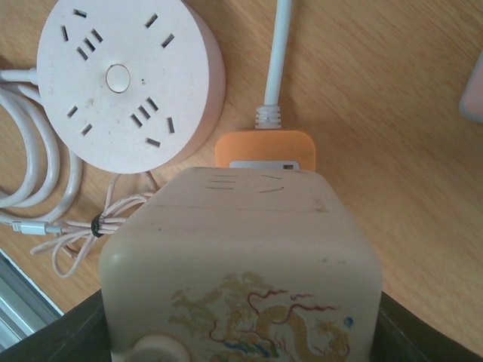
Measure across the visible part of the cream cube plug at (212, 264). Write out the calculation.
Physical span ~ 6.0 cm
Endpoints: (99, 264), (379, 264)
Span in pixels = 379 - 99 = 280 px
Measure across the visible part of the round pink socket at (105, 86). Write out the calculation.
Physical span ~ 10.3 cm
Endpoints: (38, 86), (224, 86)
Span in pixels = 224 - 38 = 186 px
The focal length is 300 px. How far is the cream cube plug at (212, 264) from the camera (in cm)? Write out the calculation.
Depth = focal length * physical span / span in pixels = 300 * 6.0 / 280 = 6.4 cm
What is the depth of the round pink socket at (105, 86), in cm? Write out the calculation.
Depth = focal length * physical span / span in pixels = 300 * 10.3 / 186 = 16.6 cm
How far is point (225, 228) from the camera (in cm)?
6.6
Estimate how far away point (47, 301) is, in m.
0.236
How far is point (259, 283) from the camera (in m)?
0.060
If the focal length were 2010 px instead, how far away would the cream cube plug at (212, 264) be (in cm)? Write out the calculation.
Depth = focal length * physical span / span in pixels = 2010 * 6.0 / 280 = 43.1 cm
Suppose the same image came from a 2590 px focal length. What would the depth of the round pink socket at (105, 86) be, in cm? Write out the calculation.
Depth = focal length * physical span / span in pixels = 2590 * 10.3 / 186 = 143.4 cm
